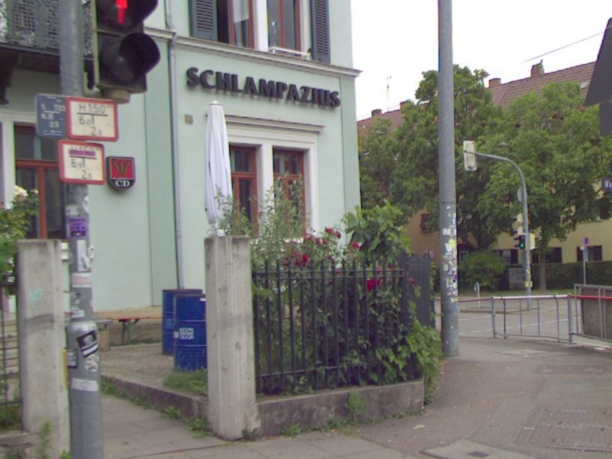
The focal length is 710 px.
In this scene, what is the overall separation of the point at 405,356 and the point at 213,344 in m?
2.08

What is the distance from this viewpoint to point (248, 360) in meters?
6.05

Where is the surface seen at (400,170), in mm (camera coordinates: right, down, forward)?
(6294, -3767, 46762)

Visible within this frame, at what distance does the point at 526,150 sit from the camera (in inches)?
1451

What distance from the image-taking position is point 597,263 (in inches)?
1621

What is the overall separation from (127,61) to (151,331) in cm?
839

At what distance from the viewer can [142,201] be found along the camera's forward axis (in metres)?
11.7

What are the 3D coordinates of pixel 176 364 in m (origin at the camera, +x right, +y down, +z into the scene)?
(-1.36, 1.39, 7.53)

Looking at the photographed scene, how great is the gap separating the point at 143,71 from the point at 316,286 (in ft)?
11.0

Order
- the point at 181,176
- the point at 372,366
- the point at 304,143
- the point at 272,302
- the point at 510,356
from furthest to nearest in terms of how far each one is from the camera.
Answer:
the point at 304,143
the point at 181,176
the point at 510,356
the point at 372,366
the point at 272,302

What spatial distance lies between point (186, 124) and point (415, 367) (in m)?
6.79

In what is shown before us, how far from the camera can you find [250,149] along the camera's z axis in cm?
1358

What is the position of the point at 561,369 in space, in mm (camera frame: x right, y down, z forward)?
(3570, 1887, 9626)

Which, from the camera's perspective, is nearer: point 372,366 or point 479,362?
point 372,366

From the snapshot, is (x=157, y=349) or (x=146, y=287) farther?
(x=146, y=287)

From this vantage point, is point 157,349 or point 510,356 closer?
point 157,349

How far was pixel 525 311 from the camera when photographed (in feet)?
83.1

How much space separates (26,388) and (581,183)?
33.7m

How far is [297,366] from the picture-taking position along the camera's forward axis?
6622 mm

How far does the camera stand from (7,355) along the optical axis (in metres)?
8.80

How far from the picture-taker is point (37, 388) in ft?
26.8

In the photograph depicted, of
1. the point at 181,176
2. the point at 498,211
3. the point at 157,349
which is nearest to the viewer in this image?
the point at 157,349

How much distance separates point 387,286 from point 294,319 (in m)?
1.11
